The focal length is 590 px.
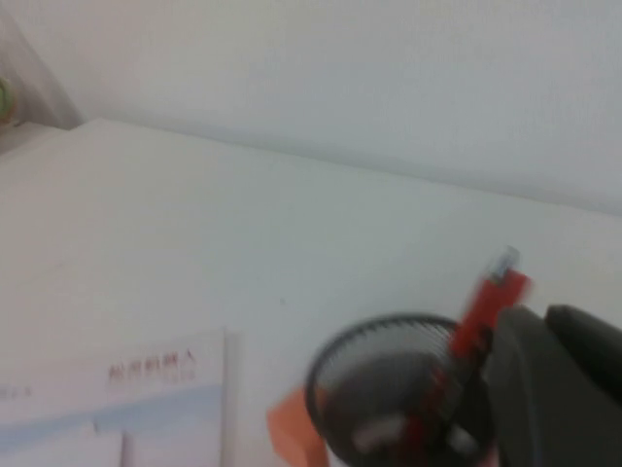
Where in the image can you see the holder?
[390, 389]

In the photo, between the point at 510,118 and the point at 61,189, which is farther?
the point at 61,189

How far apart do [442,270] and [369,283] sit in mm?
60

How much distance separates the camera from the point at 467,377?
0.814 ft

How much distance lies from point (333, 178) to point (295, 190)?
45 mm

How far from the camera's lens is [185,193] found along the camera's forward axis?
688 millimetres

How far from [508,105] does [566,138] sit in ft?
0.179

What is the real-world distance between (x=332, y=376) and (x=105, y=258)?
376mm

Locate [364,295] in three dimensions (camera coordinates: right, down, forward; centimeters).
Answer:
(5.0, 4.4, 47.0)

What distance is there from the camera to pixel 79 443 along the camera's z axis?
0.392m

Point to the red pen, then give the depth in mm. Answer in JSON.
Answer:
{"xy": [475, 310], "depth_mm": 253}

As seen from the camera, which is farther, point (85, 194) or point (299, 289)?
point (85, 194)

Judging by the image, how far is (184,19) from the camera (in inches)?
26.54

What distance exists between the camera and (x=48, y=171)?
32.31 inches

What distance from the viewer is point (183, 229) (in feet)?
2.019

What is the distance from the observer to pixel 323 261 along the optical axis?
0.521 m

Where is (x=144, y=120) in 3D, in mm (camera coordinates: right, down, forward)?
(-228, -172, 846)

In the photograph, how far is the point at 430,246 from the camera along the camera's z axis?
0.511 meters

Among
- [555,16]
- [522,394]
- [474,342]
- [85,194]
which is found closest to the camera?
[522,394]
